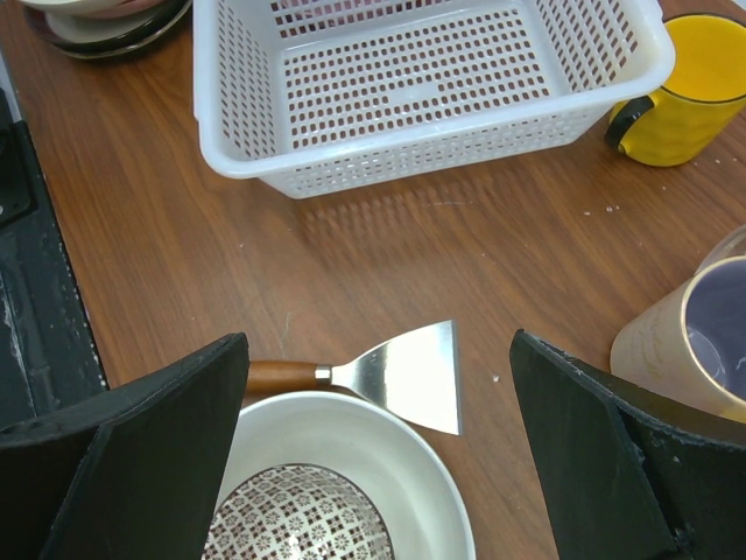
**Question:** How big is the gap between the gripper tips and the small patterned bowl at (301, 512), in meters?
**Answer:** Around 0.179 m

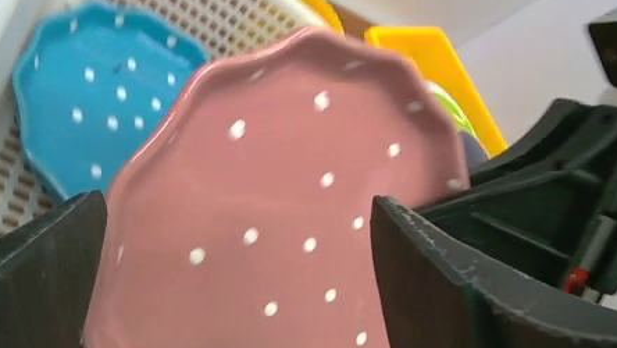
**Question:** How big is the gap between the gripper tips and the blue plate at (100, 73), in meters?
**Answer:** Around 0.280 m

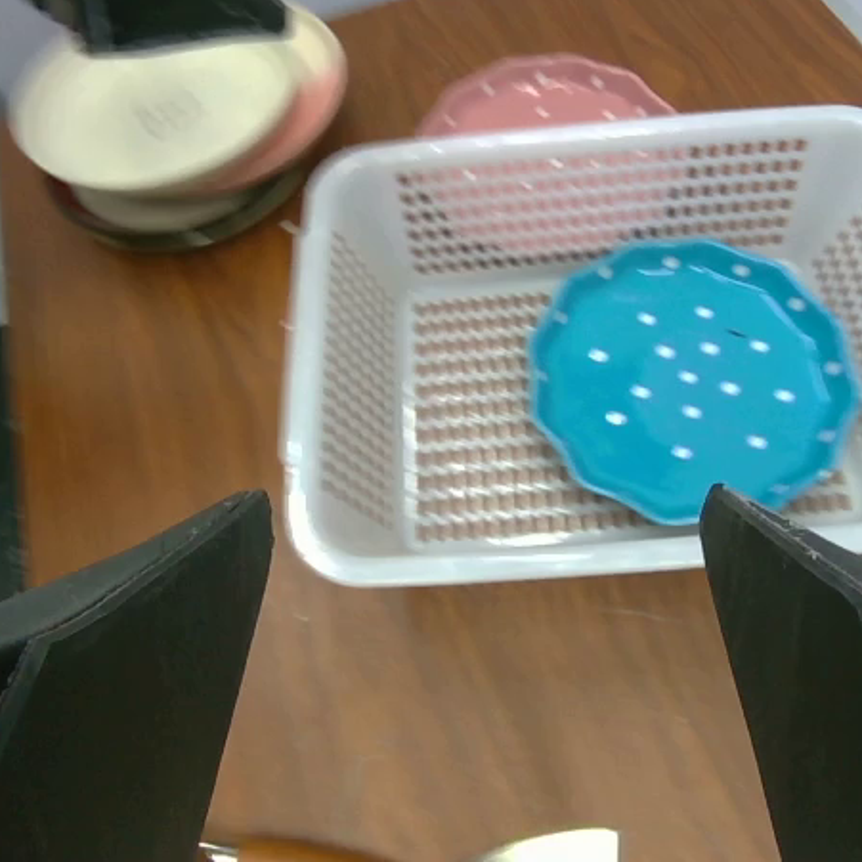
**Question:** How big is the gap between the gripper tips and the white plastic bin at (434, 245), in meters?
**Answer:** Around 0.372 m

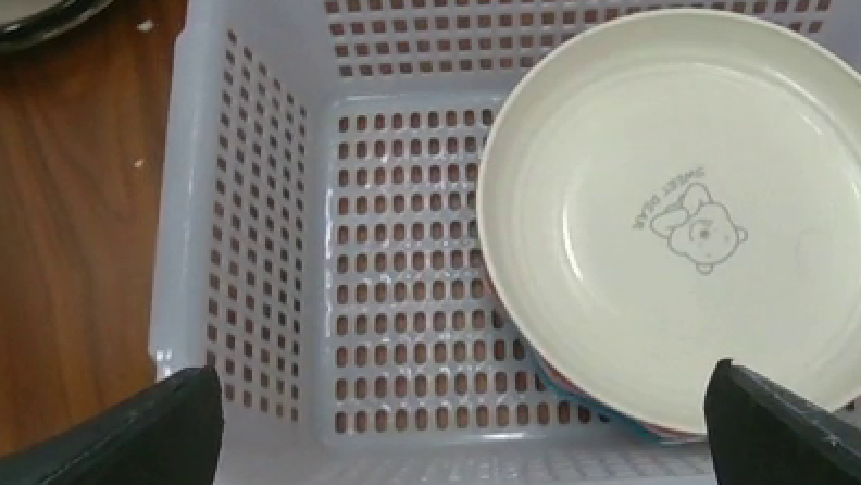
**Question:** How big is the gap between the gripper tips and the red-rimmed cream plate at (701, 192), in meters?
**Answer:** Around 0.272 m

